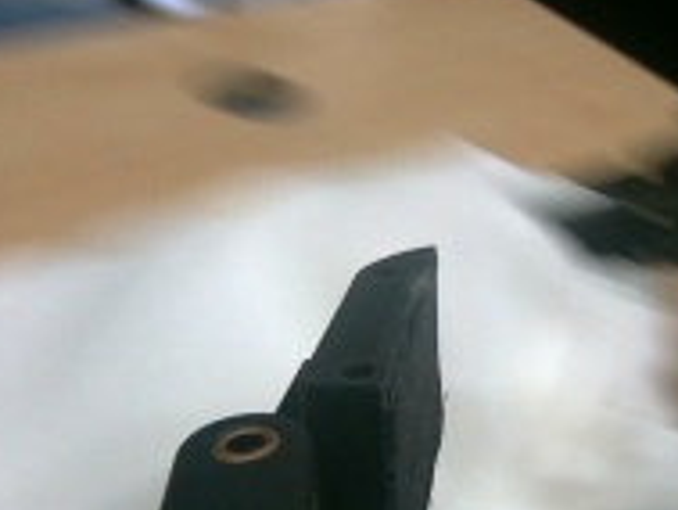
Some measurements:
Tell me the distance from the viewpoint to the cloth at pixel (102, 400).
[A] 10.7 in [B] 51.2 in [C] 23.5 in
[A]
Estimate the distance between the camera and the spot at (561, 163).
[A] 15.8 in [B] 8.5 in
[A]
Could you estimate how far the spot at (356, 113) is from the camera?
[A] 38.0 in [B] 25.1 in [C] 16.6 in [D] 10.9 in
[C]
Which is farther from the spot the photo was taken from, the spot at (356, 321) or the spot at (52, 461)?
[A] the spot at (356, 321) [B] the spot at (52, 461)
[B]
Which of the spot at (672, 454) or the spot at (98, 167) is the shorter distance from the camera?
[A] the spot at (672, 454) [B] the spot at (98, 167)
[A]
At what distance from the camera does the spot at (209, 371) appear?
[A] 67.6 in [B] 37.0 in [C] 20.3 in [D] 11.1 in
[D]
